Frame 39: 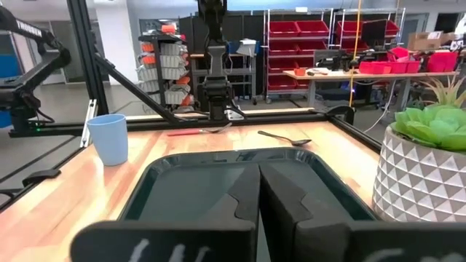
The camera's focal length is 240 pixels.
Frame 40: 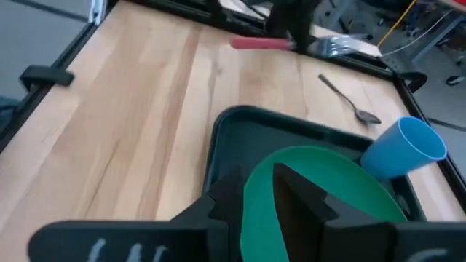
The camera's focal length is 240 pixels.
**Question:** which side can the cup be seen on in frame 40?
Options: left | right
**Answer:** right

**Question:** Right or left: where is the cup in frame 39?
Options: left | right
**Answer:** left

